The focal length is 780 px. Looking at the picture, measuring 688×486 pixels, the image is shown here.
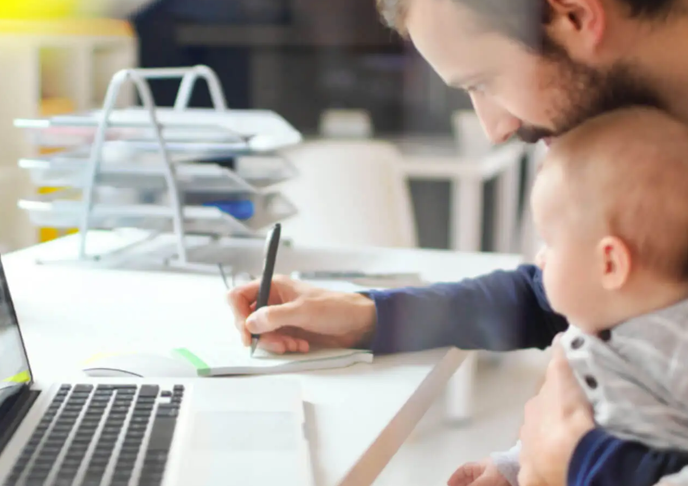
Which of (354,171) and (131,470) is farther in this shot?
(354,171)

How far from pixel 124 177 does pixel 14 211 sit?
0.43 ft

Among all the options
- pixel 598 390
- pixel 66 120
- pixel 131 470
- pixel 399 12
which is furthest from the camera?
pixel 66 120

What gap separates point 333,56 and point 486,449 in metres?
0.50

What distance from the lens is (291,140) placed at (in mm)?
992

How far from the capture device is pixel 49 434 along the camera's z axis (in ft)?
1.46

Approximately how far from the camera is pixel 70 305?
0.75 metres

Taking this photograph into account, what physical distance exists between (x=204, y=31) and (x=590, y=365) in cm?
66

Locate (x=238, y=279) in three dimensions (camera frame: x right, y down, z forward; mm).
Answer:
(-116, 40, 858)

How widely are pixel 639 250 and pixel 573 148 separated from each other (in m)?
0.08

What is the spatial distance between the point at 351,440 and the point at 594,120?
25cm

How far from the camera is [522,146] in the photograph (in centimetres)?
86

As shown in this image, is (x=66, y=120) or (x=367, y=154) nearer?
(x=66, y=120)

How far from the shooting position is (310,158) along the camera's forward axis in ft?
3.89

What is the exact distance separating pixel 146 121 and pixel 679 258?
65 cm

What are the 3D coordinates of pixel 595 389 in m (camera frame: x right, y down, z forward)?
(0.16, 0.09, 0.49)

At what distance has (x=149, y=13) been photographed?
2.95 ft

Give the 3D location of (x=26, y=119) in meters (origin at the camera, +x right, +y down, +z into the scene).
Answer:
(-0.39, -0.15, 0.95)

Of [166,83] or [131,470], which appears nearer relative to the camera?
[131,470]

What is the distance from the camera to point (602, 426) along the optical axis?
473 millimetres

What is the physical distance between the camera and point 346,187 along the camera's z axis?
1232 millimetres

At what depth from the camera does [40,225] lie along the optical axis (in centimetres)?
99

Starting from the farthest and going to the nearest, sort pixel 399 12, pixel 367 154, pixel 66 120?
pixel 367 154, pixel 66 120, pixel 399 12
